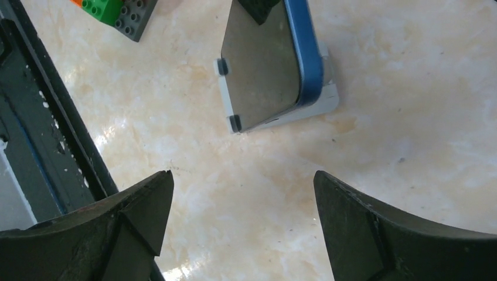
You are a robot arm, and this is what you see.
How far forward of the tool tip is the phone, along the tool axis?
1.6 centimetres

Do we move right or left to line up with the phone?
a. left b. right
b.

